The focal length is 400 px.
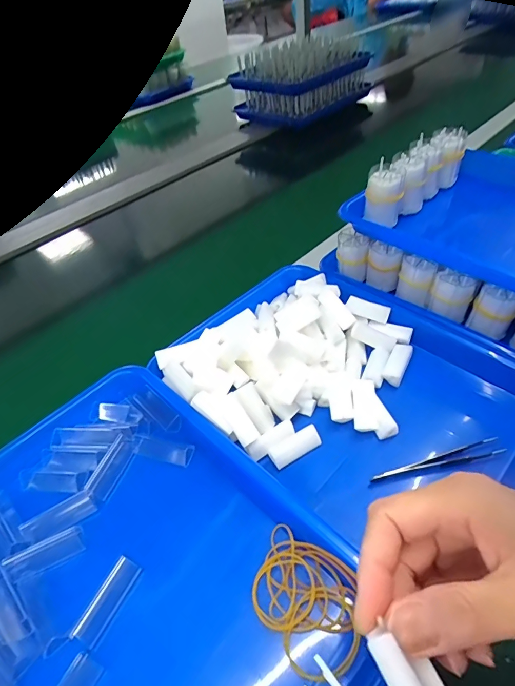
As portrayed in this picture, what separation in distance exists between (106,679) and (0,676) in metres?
0.066

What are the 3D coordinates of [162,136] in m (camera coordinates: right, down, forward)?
(-0.305, -0.665, 1.295)

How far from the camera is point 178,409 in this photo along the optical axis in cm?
36.5

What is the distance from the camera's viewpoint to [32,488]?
1.139ft

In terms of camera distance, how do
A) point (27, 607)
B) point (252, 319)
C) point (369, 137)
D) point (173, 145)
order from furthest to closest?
point (173, 145) → point (369, 137) → point (252, 319) → point (27, 607)

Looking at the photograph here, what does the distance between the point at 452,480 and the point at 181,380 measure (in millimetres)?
255

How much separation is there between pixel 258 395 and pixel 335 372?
7.7 centimetres

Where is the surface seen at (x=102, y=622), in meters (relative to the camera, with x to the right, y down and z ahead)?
(-0.106, 0.192, 0.276)

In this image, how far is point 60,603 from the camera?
285 millimetres

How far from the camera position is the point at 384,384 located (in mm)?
395

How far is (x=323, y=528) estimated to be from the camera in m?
0.285

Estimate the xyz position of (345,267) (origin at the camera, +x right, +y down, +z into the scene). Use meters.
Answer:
(0.110, -0.094, 0.501)

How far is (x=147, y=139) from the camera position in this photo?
4.198 ft

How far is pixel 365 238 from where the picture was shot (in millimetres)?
466

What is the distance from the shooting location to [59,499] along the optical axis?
0.338m

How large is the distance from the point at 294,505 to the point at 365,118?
3.649 feet

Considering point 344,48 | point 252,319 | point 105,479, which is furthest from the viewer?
point 344,48

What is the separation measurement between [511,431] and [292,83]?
83.4 centimetres

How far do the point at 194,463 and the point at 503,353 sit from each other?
305 millimetres

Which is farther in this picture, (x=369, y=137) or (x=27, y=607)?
(x=369, y=137)

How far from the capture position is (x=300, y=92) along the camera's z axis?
0.892 meters

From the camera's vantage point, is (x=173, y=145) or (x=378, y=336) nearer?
(x=378, y=336)

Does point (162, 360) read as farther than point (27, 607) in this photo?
Yes
